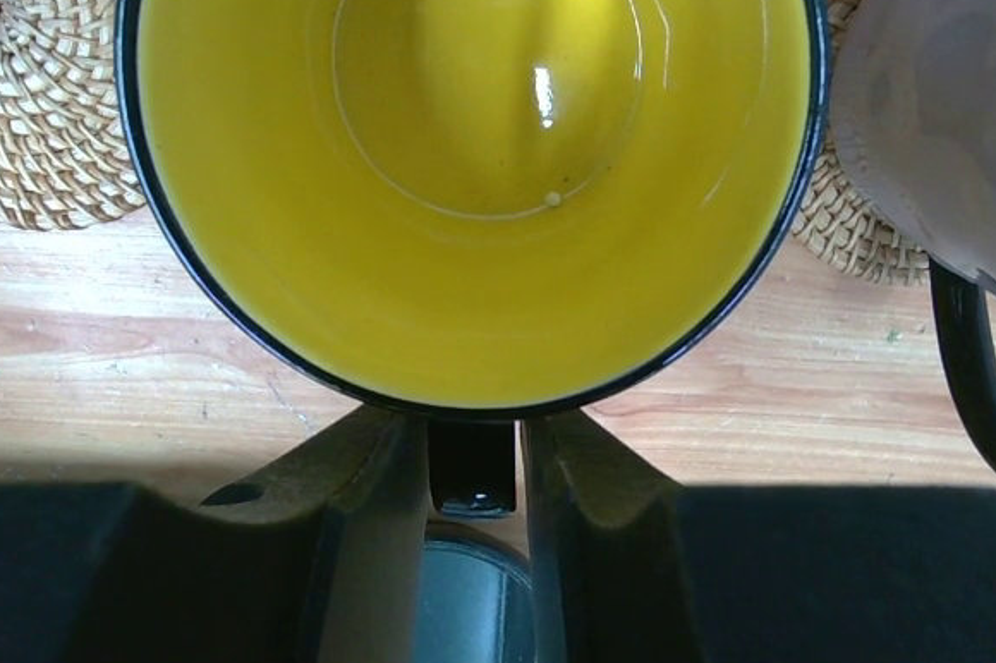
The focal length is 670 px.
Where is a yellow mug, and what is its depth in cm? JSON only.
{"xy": [474, 139], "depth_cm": 16.1}
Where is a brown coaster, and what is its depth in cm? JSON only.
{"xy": [842, 229], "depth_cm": 18.1}
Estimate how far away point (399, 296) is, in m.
0.12
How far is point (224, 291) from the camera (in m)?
0.09
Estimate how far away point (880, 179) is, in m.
0.14
